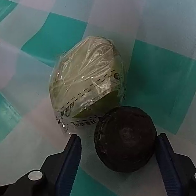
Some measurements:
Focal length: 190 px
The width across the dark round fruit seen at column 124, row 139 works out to 3.7 cm.
